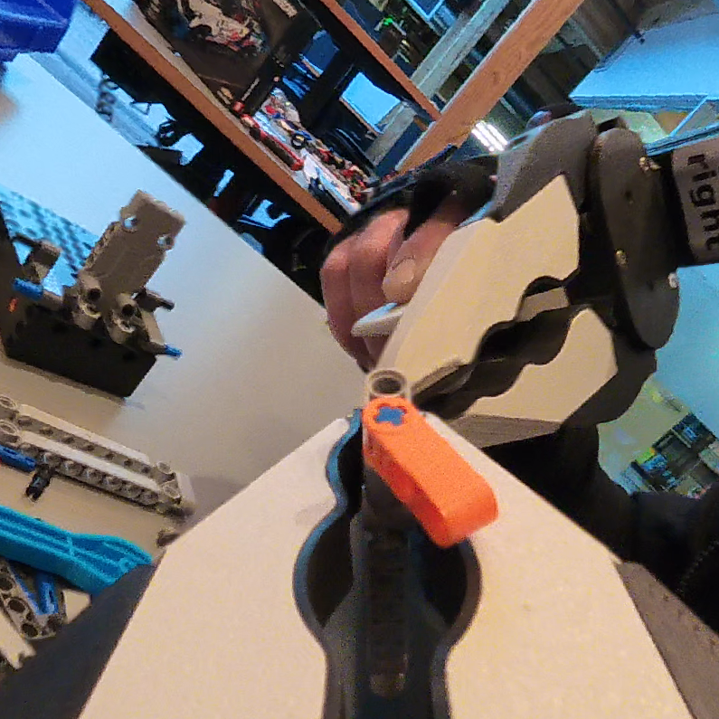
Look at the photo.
What's the depth to the spot at pixel (x=25, y=619)?
7.6 inches.
Tell me the distance between the camera and the spot at pixel (x=92, y=301).
12.4 inches.
The spot at pixel (x=649, y=218) and the spot at pixel (x=650, y=606): which one is nearer to the camera?
The spot at pixel (x=650, y=606).
